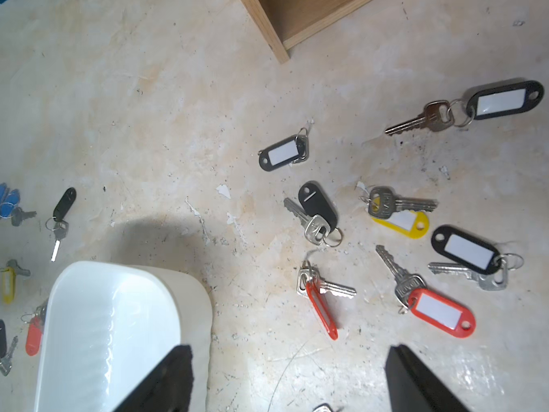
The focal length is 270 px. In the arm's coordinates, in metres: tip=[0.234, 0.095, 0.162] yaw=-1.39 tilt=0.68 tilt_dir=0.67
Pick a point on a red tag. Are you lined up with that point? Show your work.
Red tag: at (444, 313)
Where the gripper would land, going straight down: (346, 289)
Error right in the image ≈ 0.074 m
Error up in the image ≈ -0.013 m
Image right, in the arm's axes = (cos(yaw), sin(yaw)) = (cos(-1.39), sin(-1.39)) = (0.180, -0.984)
Image up, in the arm's axes = (-sin(yaw), cos(yaw)) = (0.984, 0.180)
Move = error right * image right + error up * image up = 0.074 * (0.180, -0.984) + (-0.013) * (0.984, 0.180) = (0.001, -0.075) m
Target = tip + move = (0.234, 0.095) + (0.001, -0.075) = (0.235, 0.020) m
Distance to move = sqrt(0.001^2 + (-0.075)^2) = 0.075 m
Lined up (within 0.02 m)? 0.075 >= 0.02, so no
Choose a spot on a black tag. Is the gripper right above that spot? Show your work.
Black tag: at (314, 201)
Where the gripper would land, going straight down: (346, 289)
Error right in the image ≈ -0.026 m
Error up in the image ≈ 0.073 m
Image right, in the arm's axes = (cos(yaw), sin(yaw)) = (cos(-1.39), sin(-1.39)) = (0.180, -0.984)
Image up, in the arm's axes = (-sin(yaw), cos(yaw)) = (0.984, 0.180)
Move = error right * image right + error up * image up = -0.026 * (0.180, -0.984) + 0.073 * (0.984, 0.180) = (0.067, 0.039) m
Target = tip + move = (0.234, 0.095) + (0.067, 0.039) = (0.301, 0.134) m
Distance to move = sqrt(0.067^2 + 0.039^2) = 0.078 m
Lined up (within 0.02 m)? 0.078 >= 0.02, so no
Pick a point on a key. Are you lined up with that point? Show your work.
Key: at (436, 118)
Where the gripper would land, going straight down: (346, 289)
Error right in the image ≈ 0.076 m
Error up in the image ≈ 0.134 m
Image right, in the arm's axes = (cos(yaw), sin(yaw)) = (cos(-1.39), sin(-1.39)) = (0.180, -0.984)
Image up, in the arm's axes = (-sin(yaw), cos(yaw)) = (0.984, 0.180)
Move = error right * image right + error up * image up = 0.076 * (0.180, -0.984) + 0.134 * (0.984, 0.180) = (0.146, -0.051) m
Target = tip + move = (0.234, 0.095) + (0.146, -0.051) = (0.380, 0.044) m
Distance to move = sqrt(0.146^2 + (-0.051)^2) = 0.155 m
Lined up (within 0.02 m)? 0.155 >= 0.02, so no
